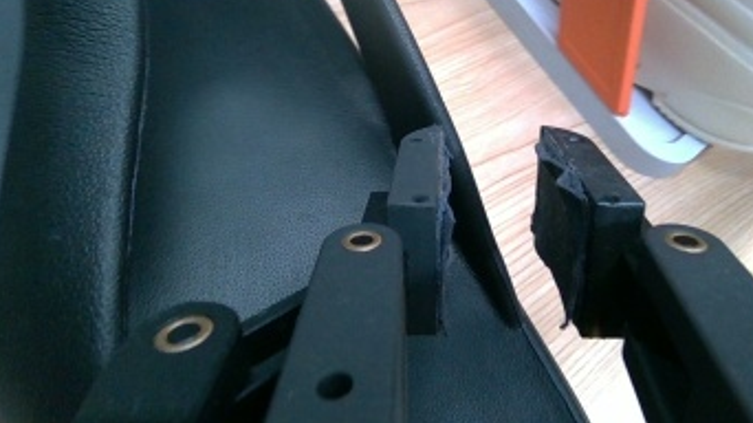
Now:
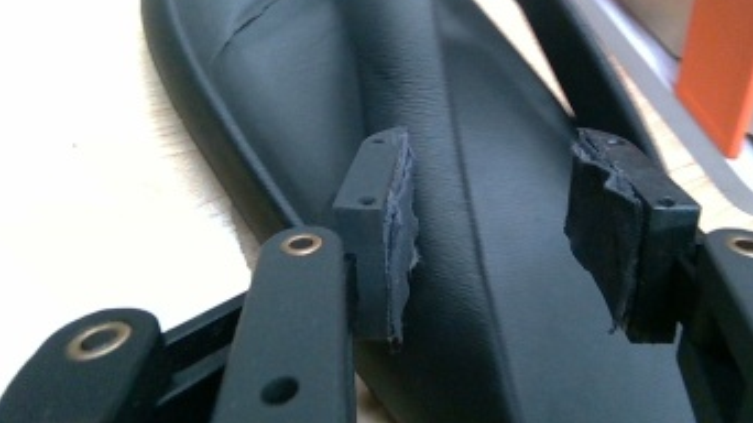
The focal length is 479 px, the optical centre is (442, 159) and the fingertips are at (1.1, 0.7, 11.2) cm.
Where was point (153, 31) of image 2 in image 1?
out of view
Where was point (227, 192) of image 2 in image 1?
out of view
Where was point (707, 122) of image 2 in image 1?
[592, 75]
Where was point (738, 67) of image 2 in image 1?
[619, 9]
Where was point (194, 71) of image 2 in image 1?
out of view
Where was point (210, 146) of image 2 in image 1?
out of view
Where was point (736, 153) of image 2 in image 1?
[625, 109]
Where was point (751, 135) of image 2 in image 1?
[643, 88]
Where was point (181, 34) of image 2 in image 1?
out of view
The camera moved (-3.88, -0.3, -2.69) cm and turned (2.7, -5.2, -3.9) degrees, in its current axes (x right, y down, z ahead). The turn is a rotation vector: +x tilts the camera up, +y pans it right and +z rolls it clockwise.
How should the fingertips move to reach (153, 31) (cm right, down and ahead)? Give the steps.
In image 1: out of view, so can't triangulate
Depth ~ 14.0 cm
Right of the camera ~ -8.6 cm
Down from the camera ~ -3.8 cm
From the fingertips = (right, down, depth) - fingertips = (-8.6, -3.8, 14.0) - (1.1, 0.7, 11.2) = (-9.7, -4.5, 2.8) cm
Between the fingers? no
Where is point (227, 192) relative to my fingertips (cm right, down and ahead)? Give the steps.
In image 1: out of view, so can't triangulate
Depth ~ 13.5 cm
Right of the camera = (x - centre x) * depth / focal length = (227 - 442) * 13.5 / 479 = -6.1 cm
Down from the camera = (y - centre y) * depth / focal length = (192 - 159) * 13.5 / 479 = 0.9 cm
From the fingertips = (right, down, depth) - fingertips = (-6.1, 0.9, 13.5) - (1.1, 0.7, 11.2) = (-7.2, 0.2, 2.3) cm
Between the fingers? no
